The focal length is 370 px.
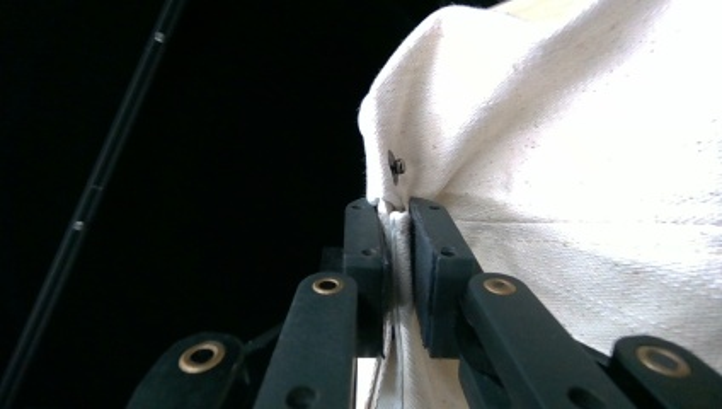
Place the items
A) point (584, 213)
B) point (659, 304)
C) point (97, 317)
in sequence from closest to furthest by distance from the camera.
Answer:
1. point (659, 304)
2. point (584, 213)
3. point (97, 317)

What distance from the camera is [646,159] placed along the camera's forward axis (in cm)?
14.5

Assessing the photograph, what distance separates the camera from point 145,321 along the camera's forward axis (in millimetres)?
1034

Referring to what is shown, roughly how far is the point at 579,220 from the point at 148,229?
1065 millimetres

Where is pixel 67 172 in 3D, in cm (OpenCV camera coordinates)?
(-70.4, -7.5, 88.2)

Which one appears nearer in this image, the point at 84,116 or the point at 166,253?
the point at 84,116

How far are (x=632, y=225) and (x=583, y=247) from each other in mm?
20

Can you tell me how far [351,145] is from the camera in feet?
4.01

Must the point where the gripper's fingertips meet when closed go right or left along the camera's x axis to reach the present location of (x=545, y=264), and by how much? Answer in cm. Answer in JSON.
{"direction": "right", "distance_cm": 7.4}

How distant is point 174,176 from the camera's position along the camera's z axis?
99.5cm

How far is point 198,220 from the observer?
104.5 cm

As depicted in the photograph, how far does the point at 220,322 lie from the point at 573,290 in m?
1.16

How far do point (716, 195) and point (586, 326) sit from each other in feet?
0.23

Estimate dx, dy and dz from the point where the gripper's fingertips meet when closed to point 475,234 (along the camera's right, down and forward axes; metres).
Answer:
(0.044, 0.007, 0.058)

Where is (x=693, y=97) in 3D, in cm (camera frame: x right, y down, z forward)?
(12.1, -3.8, 13.3)

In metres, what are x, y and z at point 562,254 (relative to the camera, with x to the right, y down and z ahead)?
(0.089, 0.022, 0.162)

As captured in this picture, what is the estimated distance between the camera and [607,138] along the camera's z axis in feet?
0.50

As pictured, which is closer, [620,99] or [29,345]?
[620,99]

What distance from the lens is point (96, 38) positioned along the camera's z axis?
33.77 inches

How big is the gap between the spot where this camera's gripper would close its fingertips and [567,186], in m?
0.10

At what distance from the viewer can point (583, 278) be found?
0.516 feet

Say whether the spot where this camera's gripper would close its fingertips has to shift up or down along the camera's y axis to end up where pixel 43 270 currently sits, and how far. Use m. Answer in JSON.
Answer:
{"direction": "down", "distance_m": 0.155}

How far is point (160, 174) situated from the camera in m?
0.98

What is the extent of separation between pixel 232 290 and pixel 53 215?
489mm

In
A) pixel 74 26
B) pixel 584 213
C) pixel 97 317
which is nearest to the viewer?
pixel 584 213

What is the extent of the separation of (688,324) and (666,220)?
3.8cm
